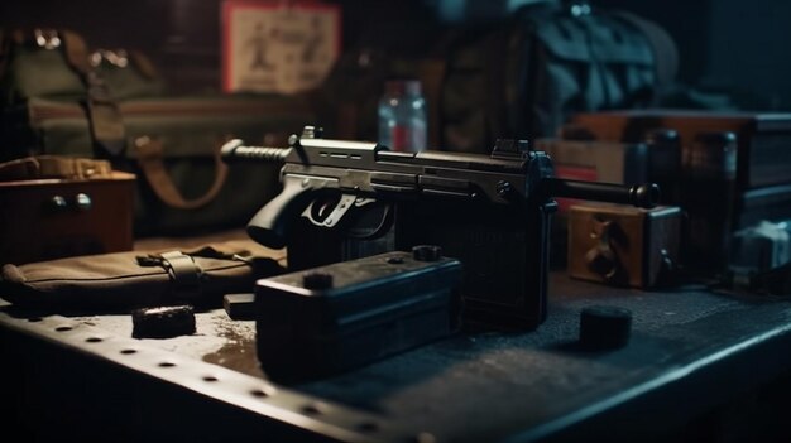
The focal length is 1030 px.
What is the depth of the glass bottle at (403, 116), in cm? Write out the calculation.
Endpoints: (402, 79), (402, 151)
True size ≈ 15.5 cm
Size in the image = 151 − 79 = 72 px
Distance from the camera = focal length × true size / size in the image = 1030 × 15.5 / 72 = 221.7 cm
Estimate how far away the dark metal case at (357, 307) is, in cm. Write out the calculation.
Endpoints: (256, 335), (460, 292)
True size ≈ 22.7 cm
Size in the image = √((460 − 256)² + (335 − 292)²) = 208 px
Distance from the camera = focal length × true size / size in the image = 1030 × 22.7 / 208 = 112.4 cm
